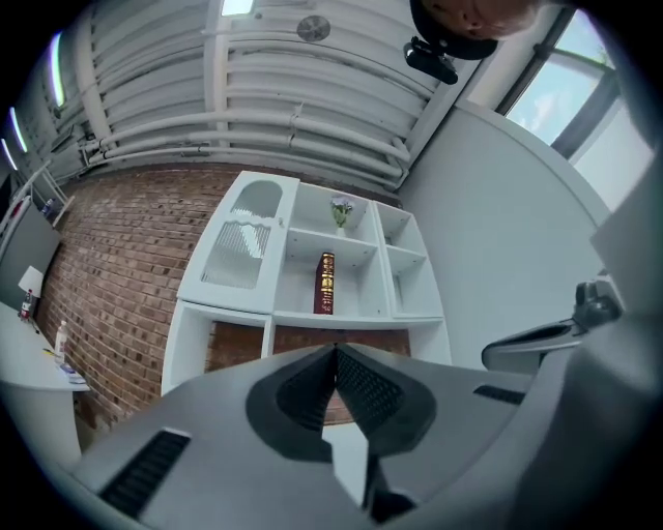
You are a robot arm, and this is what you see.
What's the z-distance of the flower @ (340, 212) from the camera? 74.1 cm
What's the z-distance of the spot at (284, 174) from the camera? 123.6 cm
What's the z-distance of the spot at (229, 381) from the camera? 5.2 cm
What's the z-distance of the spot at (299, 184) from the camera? 72.8 cm
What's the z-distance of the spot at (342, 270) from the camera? 82.9 cm
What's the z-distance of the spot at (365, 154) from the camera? 120.3 cm
